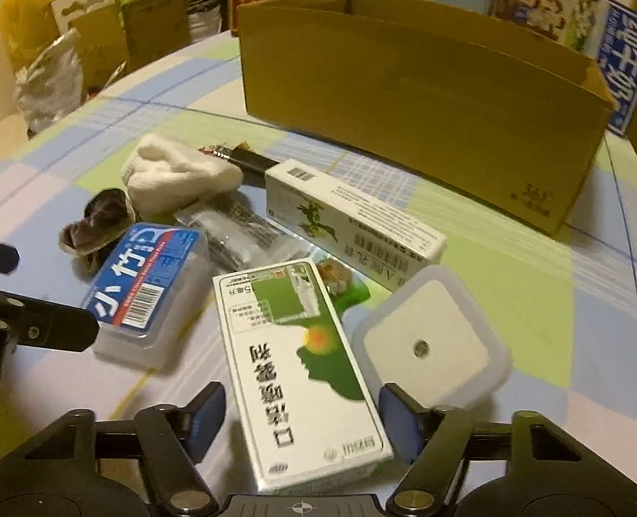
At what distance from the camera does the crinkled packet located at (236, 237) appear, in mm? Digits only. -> 229
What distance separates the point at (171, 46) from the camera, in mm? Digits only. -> 1204
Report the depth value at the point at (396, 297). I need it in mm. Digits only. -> 180
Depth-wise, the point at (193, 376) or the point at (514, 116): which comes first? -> point at (193, 376)
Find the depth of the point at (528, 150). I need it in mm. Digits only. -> 249
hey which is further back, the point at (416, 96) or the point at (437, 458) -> point at (416, 96)
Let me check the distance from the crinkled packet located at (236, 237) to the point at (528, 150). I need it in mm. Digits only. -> 220
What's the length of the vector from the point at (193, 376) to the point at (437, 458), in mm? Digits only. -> 150
